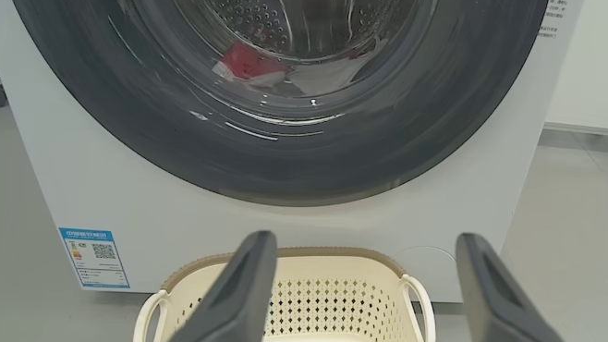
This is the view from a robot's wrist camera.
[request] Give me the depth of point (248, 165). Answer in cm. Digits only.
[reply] 48.5
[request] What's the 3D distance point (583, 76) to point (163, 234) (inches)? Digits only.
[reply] 38.3
